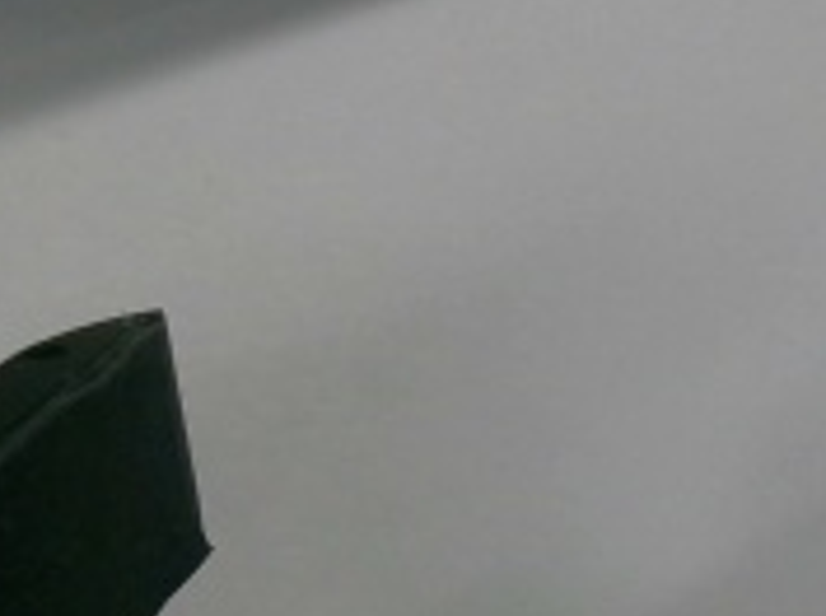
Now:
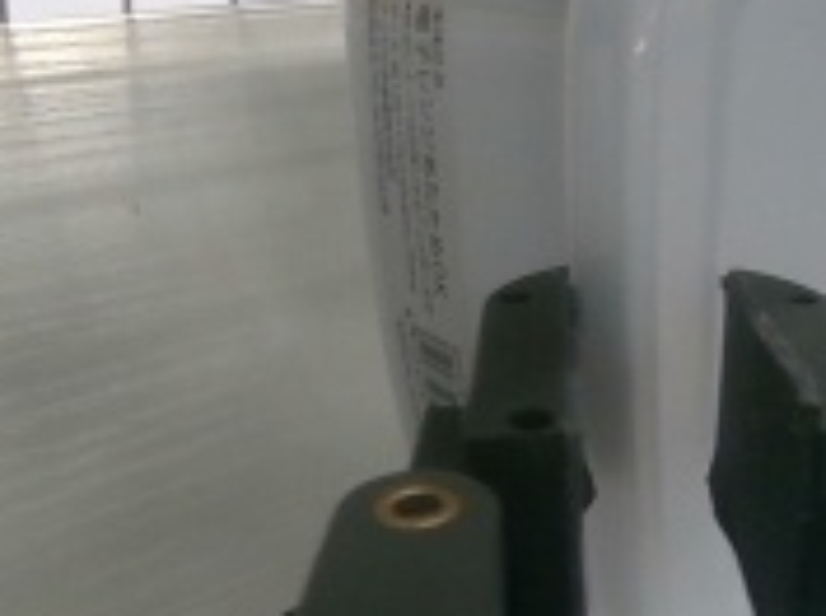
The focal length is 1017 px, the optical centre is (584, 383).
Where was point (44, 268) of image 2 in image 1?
out of view
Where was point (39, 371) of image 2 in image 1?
out of view
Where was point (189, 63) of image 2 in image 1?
out of view
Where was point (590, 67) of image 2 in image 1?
out of view
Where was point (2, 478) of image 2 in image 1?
out of view
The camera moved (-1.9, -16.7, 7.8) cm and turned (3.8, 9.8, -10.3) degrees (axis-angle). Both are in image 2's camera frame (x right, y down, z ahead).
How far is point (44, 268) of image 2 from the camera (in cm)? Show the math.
In image 1: out of view, so can't triangulate
Depth ≈ 17.8 cm
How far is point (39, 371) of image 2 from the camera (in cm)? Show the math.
In image 1: out of view, so can't triangulate
Depth ≈ 16.5 cm
